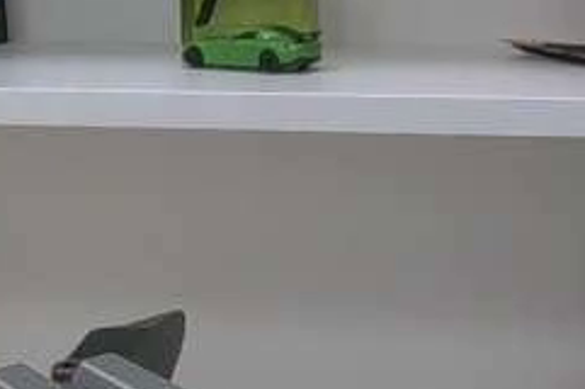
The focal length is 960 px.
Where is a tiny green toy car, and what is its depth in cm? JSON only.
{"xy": [273, 49], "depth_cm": 50.6}
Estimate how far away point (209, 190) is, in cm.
70.4
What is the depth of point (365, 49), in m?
0.650
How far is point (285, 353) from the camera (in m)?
0.718
